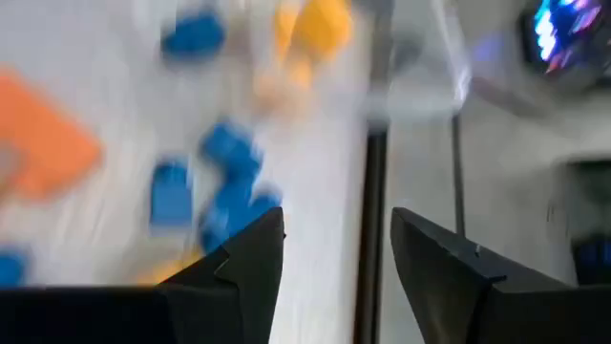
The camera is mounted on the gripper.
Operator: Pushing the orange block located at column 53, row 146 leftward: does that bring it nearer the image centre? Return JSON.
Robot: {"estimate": "no"}
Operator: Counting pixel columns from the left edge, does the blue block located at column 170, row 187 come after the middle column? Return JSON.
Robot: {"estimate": "no"}
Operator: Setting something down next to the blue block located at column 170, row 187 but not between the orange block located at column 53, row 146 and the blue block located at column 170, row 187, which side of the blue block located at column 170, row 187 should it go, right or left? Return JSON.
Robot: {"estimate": "right"}
